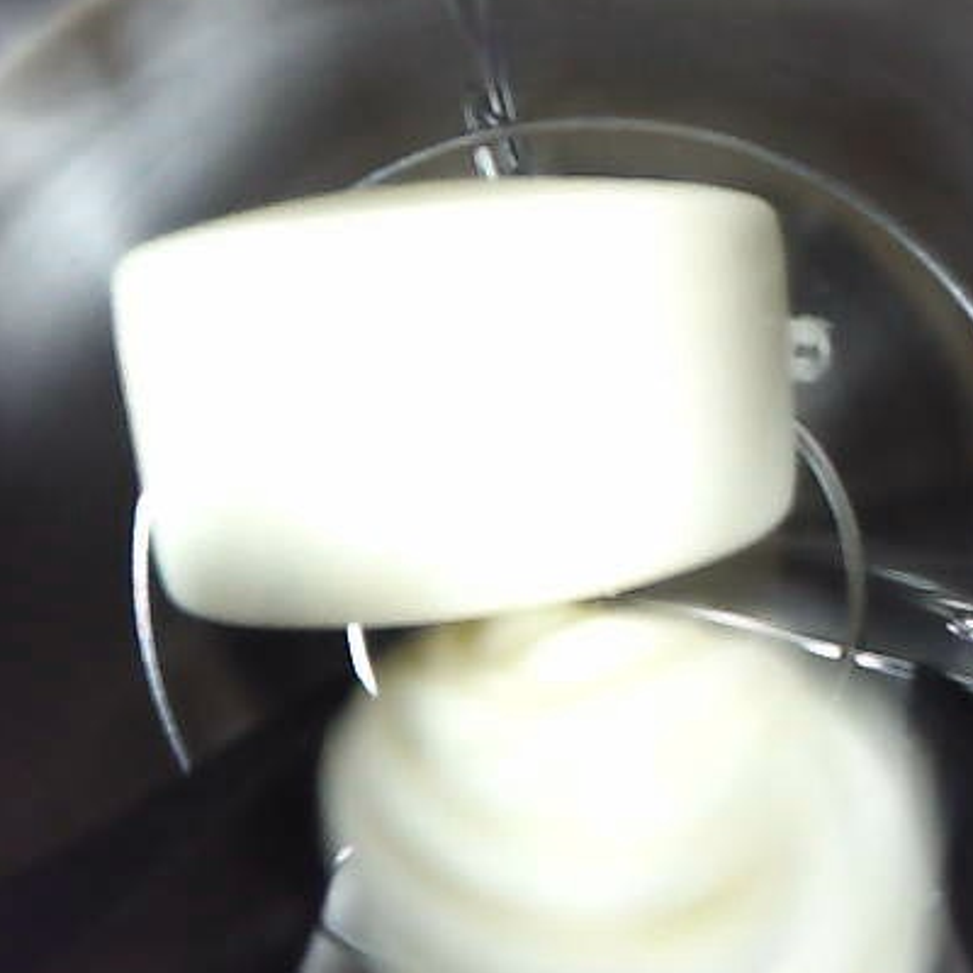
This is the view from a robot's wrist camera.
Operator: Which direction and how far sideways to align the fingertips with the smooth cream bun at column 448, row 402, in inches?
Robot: left 0.6 in
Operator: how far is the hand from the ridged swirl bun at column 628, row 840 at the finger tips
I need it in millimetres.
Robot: 25 mm
